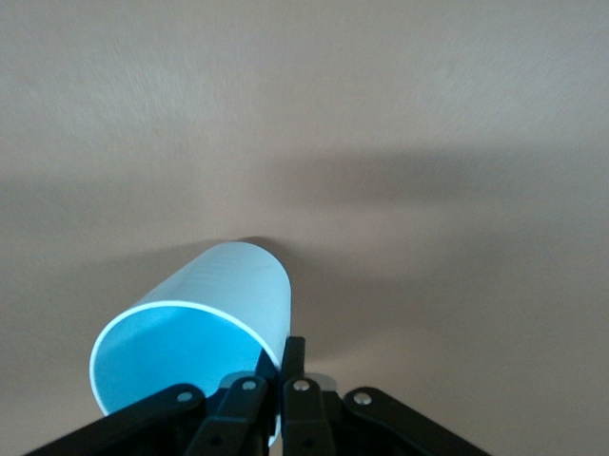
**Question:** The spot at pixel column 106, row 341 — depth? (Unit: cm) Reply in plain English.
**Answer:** Approximately 12.9 centimeters.

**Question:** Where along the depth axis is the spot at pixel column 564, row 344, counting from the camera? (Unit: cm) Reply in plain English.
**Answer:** I'd say 25.2 centimeters.

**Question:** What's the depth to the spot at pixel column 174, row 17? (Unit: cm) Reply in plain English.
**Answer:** 19.0 centimeters or so.

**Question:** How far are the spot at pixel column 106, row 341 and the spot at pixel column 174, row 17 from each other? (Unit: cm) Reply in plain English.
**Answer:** ~16.2 centimeters

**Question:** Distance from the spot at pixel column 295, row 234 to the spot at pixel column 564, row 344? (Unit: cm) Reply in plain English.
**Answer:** Somewhere around 20.2 centimeters.

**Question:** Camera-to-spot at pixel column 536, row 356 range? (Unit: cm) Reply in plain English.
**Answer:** The spot at pixel column 536, row 356 sits about 25.3 centimeters away.

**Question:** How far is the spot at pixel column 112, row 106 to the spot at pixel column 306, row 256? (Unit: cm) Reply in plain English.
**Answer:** About 13.7 centimeters.

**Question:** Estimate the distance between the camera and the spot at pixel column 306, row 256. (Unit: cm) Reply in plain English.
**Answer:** I'd estimate 22.7 centimeters.

